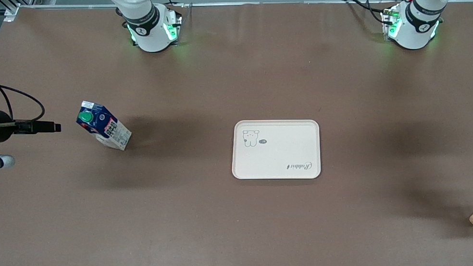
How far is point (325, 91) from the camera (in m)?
1.207
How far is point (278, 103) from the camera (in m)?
1.194
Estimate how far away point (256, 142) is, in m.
1.137
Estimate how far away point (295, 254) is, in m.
1.003
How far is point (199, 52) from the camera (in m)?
1.282
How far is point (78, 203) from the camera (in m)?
1.076
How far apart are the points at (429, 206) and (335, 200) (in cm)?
31.2
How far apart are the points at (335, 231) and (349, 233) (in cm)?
4.4
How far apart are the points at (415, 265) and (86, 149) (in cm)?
118.4
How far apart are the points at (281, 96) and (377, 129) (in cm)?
37.3
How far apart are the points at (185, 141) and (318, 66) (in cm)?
58.5
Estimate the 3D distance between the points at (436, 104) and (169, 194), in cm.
101.3
